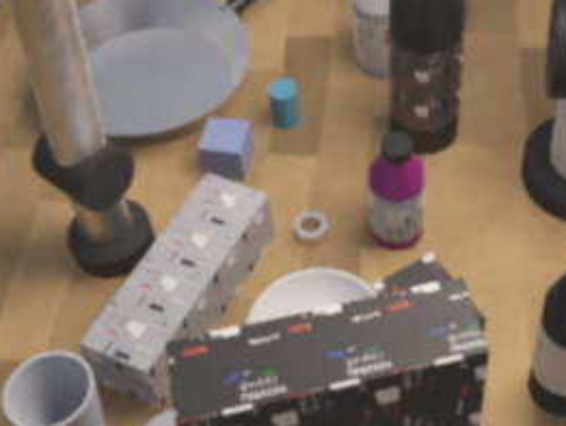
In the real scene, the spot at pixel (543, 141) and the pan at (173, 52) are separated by 45.6 centimeters, point to point.
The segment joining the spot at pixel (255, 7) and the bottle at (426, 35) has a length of 36.4 centimeters.
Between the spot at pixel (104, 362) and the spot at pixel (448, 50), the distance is 43.2 centimeters.
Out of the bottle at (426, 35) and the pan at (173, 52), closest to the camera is the bottle.
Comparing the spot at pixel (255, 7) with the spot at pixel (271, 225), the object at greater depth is the spot at pixel (255, 7).
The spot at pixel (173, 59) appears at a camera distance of 119.9 centimeters.
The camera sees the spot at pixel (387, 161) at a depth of 91.6 centimeters.
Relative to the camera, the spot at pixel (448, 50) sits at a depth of 96.2 centimeters.
